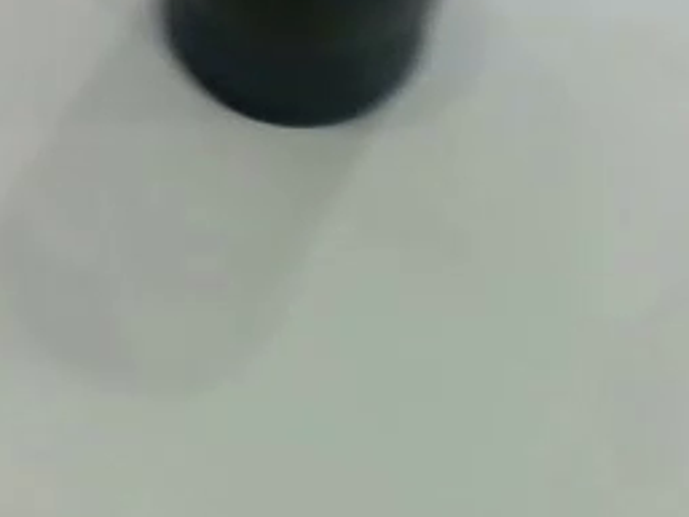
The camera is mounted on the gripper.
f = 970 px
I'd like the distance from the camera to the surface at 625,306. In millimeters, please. That's 286 millimeters.
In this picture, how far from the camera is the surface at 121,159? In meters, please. 0.276 meters.
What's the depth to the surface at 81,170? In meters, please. I'd say 0.274 meters.
